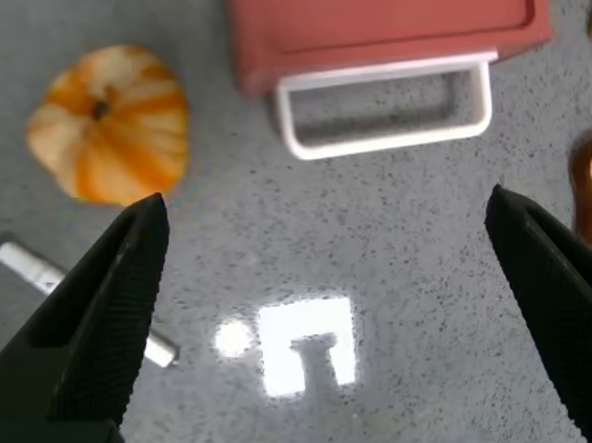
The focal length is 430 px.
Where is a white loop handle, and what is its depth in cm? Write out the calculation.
Position in the image: (474, 63)
Opposite edges: (278, 120), (490, 92)
Apparent span = sqrt((490 - 278)^2 + (120 - 92)^2) = 214 px
Real span ≈ 14.9 cm
Depth = focal length * real span / apparent span = 430 * 14.9 / 214 = 29.9 cm
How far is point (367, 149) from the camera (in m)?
0.29
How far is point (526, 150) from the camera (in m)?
0.35
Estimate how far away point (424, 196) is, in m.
0.35
